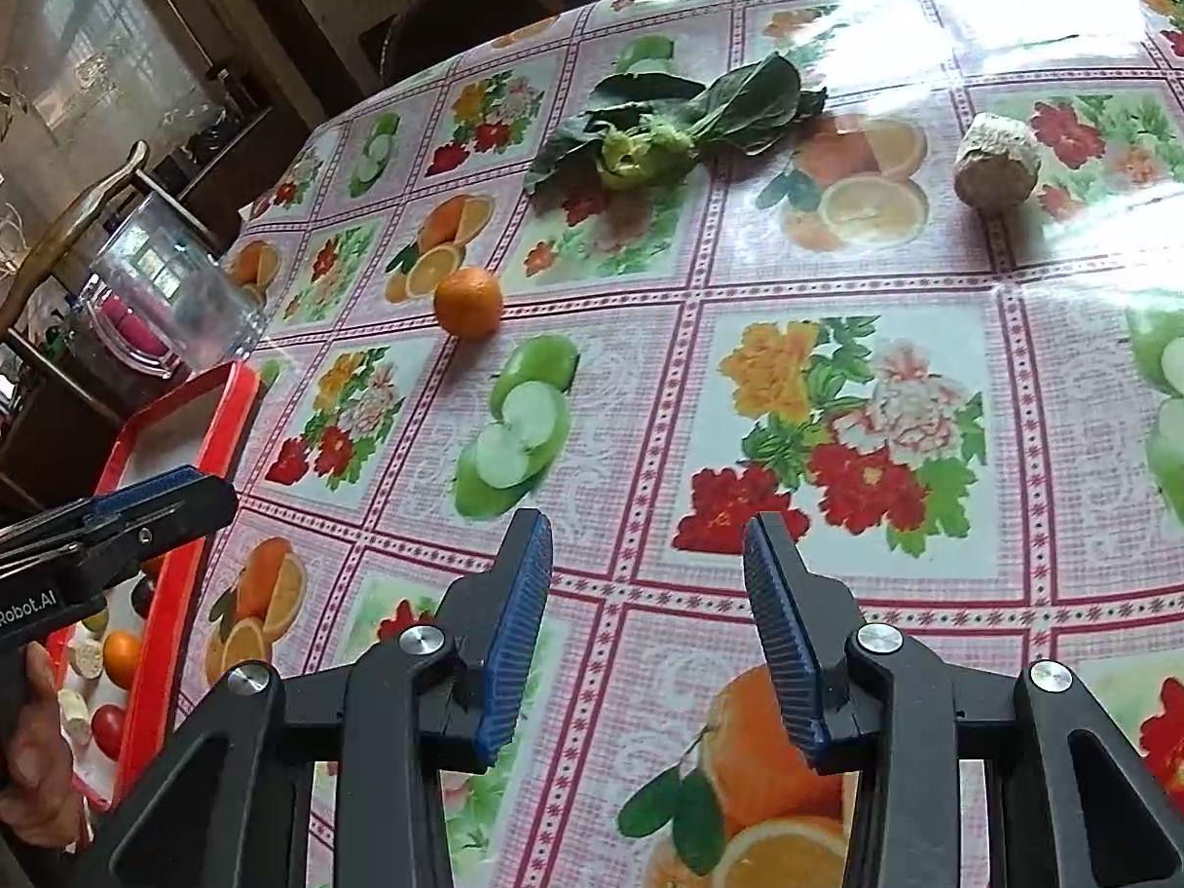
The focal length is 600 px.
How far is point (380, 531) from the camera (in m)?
0.231
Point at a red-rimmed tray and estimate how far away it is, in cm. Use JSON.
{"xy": [195, 424], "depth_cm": 35.9}
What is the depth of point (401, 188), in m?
0.419
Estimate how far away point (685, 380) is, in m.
0.219
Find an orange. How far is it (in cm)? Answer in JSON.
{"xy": [465, 301], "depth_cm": 26.5}
